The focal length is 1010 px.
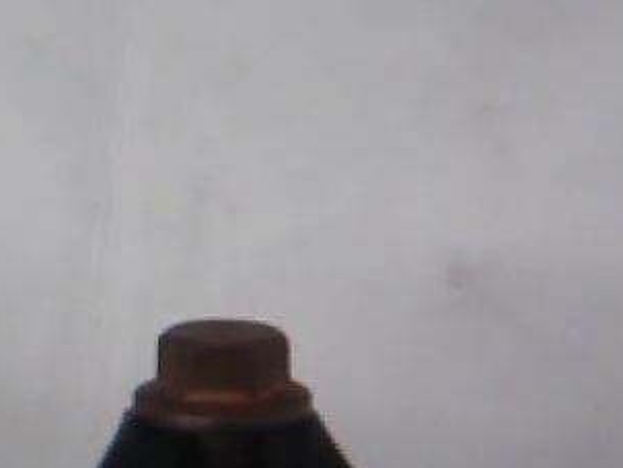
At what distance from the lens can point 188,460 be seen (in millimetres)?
103

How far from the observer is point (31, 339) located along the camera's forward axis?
0.381 meters

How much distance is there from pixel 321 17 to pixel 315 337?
0.443 ft

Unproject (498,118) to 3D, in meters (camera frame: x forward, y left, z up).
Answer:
(0.426, -0.077, 0.049)

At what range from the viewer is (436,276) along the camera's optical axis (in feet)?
1.339

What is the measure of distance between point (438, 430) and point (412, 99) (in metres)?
0.134

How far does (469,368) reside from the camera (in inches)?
15.82

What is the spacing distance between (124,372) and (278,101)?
0.416 ft

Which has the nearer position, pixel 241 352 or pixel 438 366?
pixel 241 352

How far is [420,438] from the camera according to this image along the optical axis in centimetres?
39.3

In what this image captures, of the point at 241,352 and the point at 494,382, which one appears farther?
the point at 494,382

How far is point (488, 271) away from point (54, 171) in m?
0.179

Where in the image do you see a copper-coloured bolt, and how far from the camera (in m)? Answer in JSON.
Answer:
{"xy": [225, 366], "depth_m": 0.106}

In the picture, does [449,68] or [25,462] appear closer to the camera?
[25,462]

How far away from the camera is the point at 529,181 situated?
0.422m

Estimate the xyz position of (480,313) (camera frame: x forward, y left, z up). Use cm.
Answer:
(40.7, -6.6, -3.1)

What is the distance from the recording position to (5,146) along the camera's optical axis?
1.294 feet

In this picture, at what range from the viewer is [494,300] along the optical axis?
409mm
